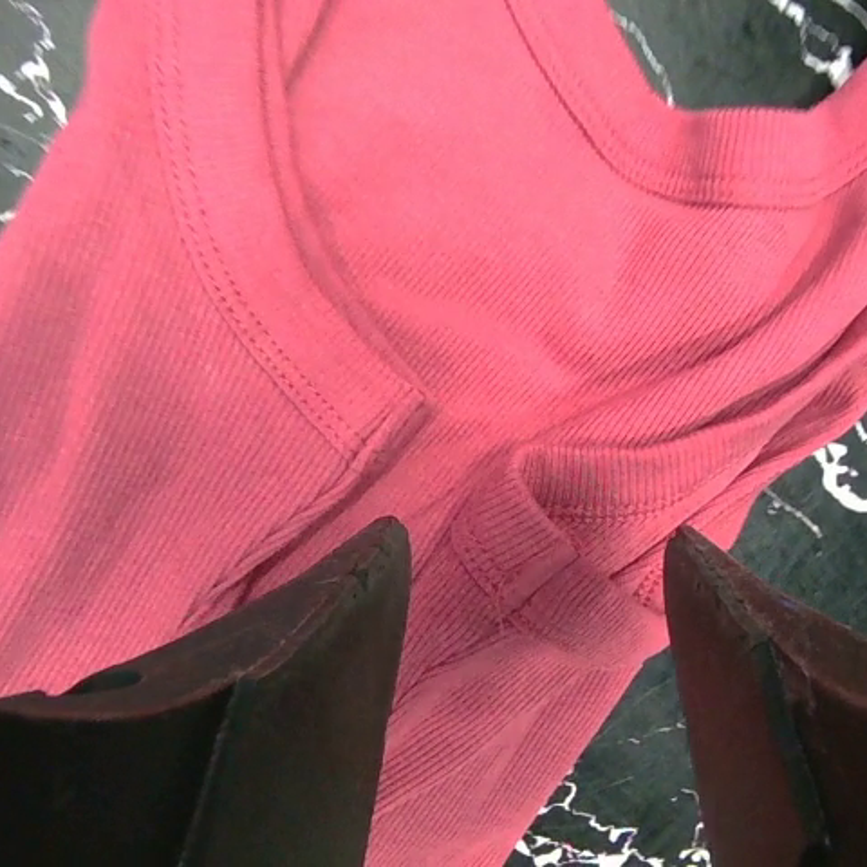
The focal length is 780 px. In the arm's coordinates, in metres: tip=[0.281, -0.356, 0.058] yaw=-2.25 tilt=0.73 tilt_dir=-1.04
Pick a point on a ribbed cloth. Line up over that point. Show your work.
Ribbed cloth: pixel (428, 288)
Where the gripper would land: (513, 513)
Error right in the image ≈ -0.013 m
Error up in the image ≈ 0.046 m
Image right, in the arm's axes = (cos(yaw), sin(yaw)) = (cos(-2.25), sin(-2.25)) = (-0.628, -0.778)
Image up, in the arm's axes = (-sin(yaw), cos(yaw)) = (0.778, -0.628)
Move = error right × image right + error up × image up = -0.013 × (-0.628, -0.778) + 0.046 × (0.778, -0.628) = (0.044, -0.019) m
Target = tip + move = (0.281, -0.356) + (0.044, -0.019) = (0.325, -0.375) m
Length of the move = √(0.044² + (-0.019)²) = 0.048 m
Lined up before the move (within 0.02 m)? 0.048 ≥ 0.02, so no
